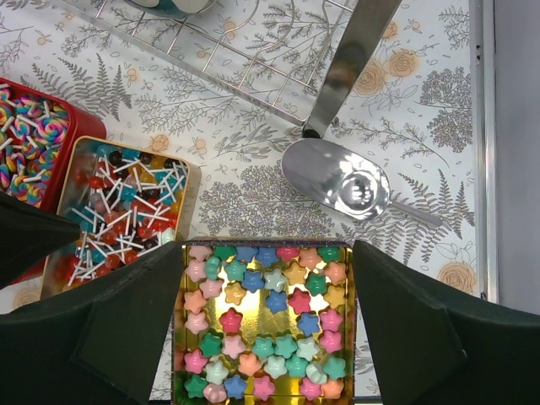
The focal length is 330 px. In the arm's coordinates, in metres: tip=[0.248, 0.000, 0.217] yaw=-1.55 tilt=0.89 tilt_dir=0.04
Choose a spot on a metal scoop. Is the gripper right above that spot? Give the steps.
Metal scoop: pixel (326, 172)
Where the gripper would land: (275, 228)
Gap right in the image ≈ 0.048 m
Gap up in the image ≈ 0.053 m
Image right, in the arm's axes = (cos(yaw), sin(yaw)) = (cos(-1.55), sin(-1.55)) = (0.021, -1.000)
Image up, in the arm's axes = (-sin(yaw), cos(yaw)) = (1.000, 0.021)
Move = gap right · image right + gap up · image up = 0.048 · (0.021, -1.000) + 0.053 · (1.000, 0.021) = (0.054, -0.047) m
Goal = tip + move = (0.248, 0.000) + (0.054, -0.047) = (0.302, -0.047) m
Distance to move = √(0.054² + (-0.047)²) = 0.072 m
Lined up (within 0.02 m)? 0.072 ≥ 0.02, so no
